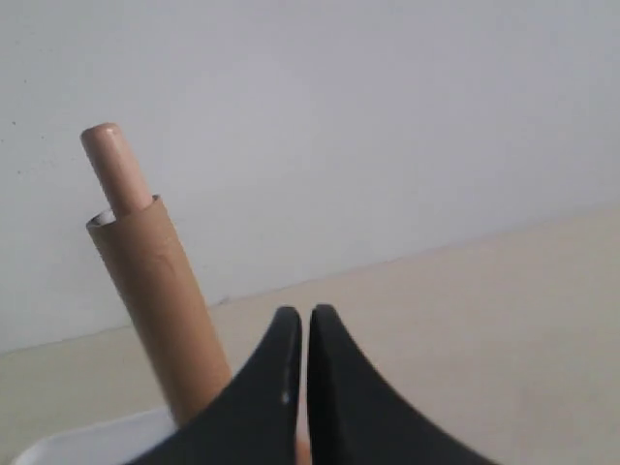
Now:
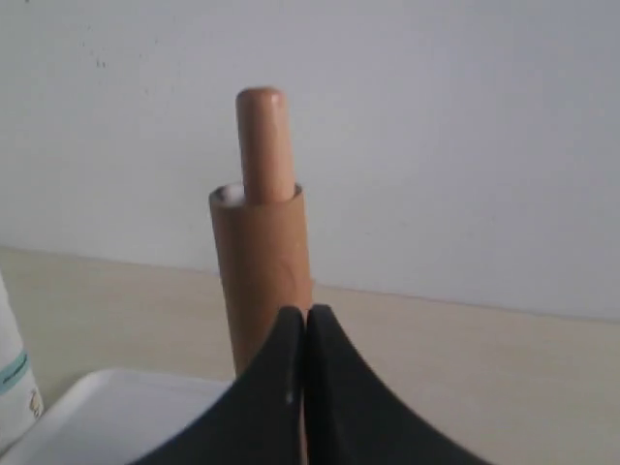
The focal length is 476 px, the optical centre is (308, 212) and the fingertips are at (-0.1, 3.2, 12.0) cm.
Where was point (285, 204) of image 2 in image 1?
[147, 210]
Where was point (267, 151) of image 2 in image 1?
[118, 172]
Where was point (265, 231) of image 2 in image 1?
[137, 234]
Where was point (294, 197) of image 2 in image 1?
[153, 203]
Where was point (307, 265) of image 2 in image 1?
[185, 257]
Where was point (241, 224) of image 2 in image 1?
[117, 234]
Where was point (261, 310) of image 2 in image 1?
[154, 302]
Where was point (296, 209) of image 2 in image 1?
[158, 212]
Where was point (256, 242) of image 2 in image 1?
[133, 245]
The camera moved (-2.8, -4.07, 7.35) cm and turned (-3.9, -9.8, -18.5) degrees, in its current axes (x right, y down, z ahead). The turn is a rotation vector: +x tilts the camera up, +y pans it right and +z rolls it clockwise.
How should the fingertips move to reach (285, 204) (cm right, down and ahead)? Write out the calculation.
Match in image 1: (147, 210)
Lens distortion: small
Without the rotation = (147, 210) rotated by (3.9, 9.8, 18.5) degrees = (245, 142)
Shift in y = 142 − 204 = -62 px
Pixels from centre = 142 − 212 = -70 px
Depth = (focal length × move down − pixels from centre × move ahead) ÷ shift = (476 × (-4.07) − (-70) × 7.35) ÷ (-62) = (-1937.32 − (-514.5)) ÷ (-62) = -1422.82 ÷ (-62) = 22.9 cm
Right of the camera = (x − centre x) × depth ÷ focal length = (285 − 308) × 22.9 ÷ 476 = -1.1 cm
Down from the camera = (y − centre y) × depth ÷ focal length = (204 − 212) × 22.9 ÷ 476 = -0.4 cm
Offset = (right, down, depth) − fingertips = (-1.1, -0.4, 22.9) − (-0.1, 3.2, 12.0) = (-1.0, -3.6, 10.9) cm
Between the fingers? no
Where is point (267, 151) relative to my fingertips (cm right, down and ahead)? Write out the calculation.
Match in image 1: (118, 172)
Lens distortion: small
Without the rotation = (118, 172) rotated by (3.9, 9.8, 18.5) degrees = (231, 99)
Shift in y = 99 − 151 = -52 px
Pixels from centre = 99 − 212 = -113 px
Depth = (focal length × move down − pixels from centre × move ahead) ÷ shift = (476 × (-4.07) − (-113) × 7.35) ÷ (-52) = (-1937.32 − (-830.55)) ÷ (-52) = -1106.77 ÷ (-52) = 21.3 cm
Right of the camera = (x − centre x) × depth ÷ focal length = (267 − 308) × 21.3 ÷ 476 = -1.8 cm
Down from the camera = (y − centre y) × depth ÷ focal length = (151 − 212) × 21.3 ÷ 476 = -2.7 cm
Offset = (right, down, depth) − fingertips = (-1.8, -2.7, 21.3) − (-0.1, 3.2, 12.0) = (-1.7, -5.9, 9.3) cm
Between the fingers? no
